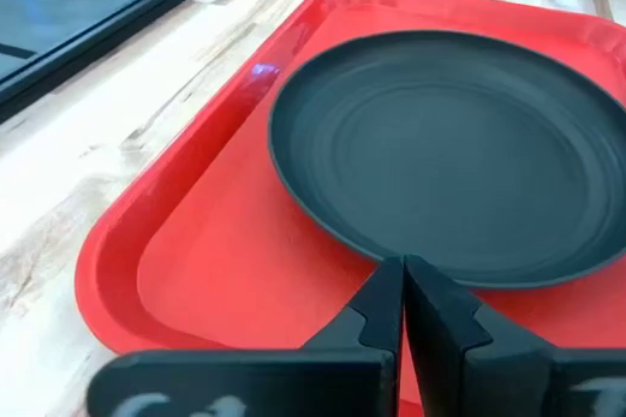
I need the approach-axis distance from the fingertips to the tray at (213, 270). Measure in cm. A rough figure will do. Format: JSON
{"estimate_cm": 10}
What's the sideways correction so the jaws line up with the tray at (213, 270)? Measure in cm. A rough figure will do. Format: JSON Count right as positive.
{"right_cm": -10}
